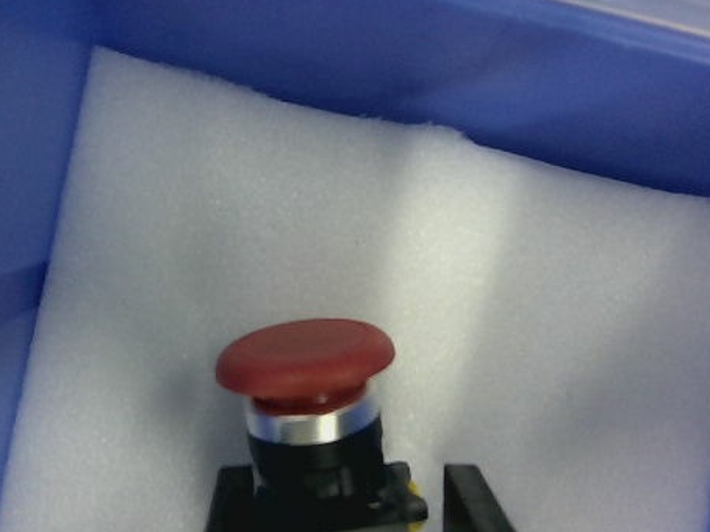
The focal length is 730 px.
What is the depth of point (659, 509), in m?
0.182
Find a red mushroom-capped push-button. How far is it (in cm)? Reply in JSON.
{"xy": [307, 354], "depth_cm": 14.8}
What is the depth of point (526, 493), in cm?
18.2
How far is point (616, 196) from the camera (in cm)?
17.5
